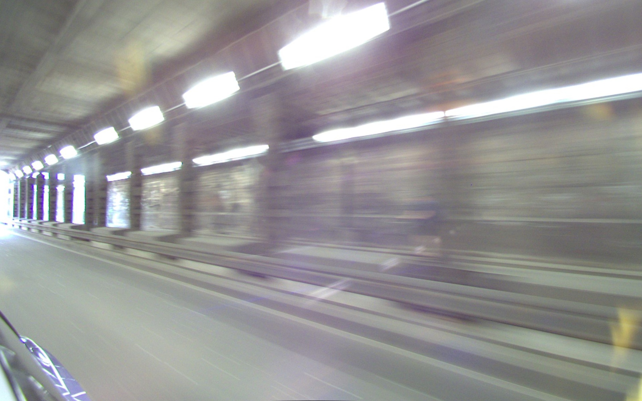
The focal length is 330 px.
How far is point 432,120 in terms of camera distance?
4245 millimetres

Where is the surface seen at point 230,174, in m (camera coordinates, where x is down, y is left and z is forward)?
(-1.31, 4.59, 17.98)

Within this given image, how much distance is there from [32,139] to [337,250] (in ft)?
49.9

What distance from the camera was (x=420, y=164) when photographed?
10854mm

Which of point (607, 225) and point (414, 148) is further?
point (414, 148)

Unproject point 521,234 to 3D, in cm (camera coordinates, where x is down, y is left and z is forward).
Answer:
(91, -547, 887)

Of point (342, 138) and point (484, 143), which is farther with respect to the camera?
point (342, 138)

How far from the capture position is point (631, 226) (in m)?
7.47

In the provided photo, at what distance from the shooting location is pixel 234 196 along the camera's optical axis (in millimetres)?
17742

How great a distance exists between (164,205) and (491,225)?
20.7 meters

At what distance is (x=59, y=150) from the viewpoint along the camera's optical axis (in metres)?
16.5

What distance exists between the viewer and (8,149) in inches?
711

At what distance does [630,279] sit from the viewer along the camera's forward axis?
712cm

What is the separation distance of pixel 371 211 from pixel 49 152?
17635 millimetres

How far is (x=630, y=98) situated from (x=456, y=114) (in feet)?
21.4

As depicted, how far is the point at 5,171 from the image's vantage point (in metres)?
27.7

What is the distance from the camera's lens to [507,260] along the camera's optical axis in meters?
9.08

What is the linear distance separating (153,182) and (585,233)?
24.6 metres

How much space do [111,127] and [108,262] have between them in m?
4.80

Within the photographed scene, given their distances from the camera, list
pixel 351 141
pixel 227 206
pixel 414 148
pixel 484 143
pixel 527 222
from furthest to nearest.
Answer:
pixel 227 206
pixel 351 141
pixel 414 148
pixel 484 143
pixel 527 222

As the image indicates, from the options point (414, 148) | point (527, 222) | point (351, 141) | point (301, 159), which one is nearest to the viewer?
point (527, 222)

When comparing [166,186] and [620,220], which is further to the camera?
[166,186]

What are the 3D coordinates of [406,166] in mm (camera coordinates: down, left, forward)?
(-1074, -3032, 11198)
